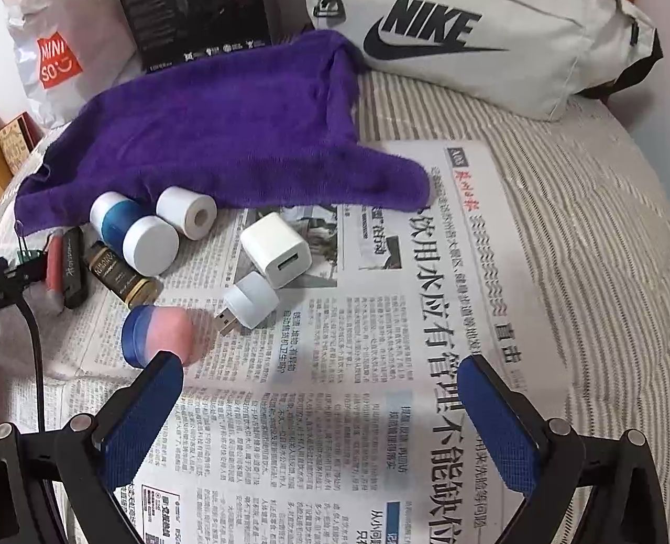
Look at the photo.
In camera coordinates, the spot at pixel 133,404 has a depth of 2.8 in.
Measured from the camera, the closer of the spot at pixel 333,504 and the spot at pixel 214,251 is the spot at pixel 333,504.
The spot at pixel 347,315 lies at roughly 6.5 in from the camera.
